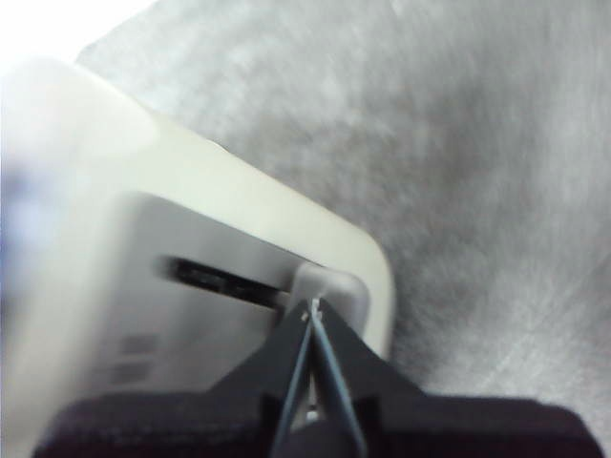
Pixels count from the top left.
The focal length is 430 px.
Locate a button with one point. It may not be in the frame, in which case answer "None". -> column 324, row 286
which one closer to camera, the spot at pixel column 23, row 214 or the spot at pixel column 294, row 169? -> Going with the spot at pixel column 23, row 214.
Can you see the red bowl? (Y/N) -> N
